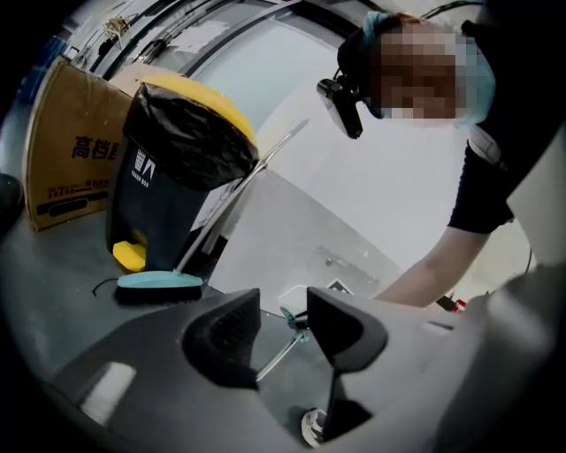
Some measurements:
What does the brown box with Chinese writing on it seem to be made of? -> It seems to be made of cardboard.
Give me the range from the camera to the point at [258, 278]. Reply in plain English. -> 468mm, roughly.
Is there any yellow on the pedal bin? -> Yes, there is.
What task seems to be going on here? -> A person seems to be reaching toward the area near the gripper's jaws, though the exact task isn't clear.
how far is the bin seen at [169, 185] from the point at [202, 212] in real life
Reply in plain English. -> About 111mm.
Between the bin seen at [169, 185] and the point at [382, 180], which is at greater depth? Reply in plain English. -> Farther: the point at [382, 180]
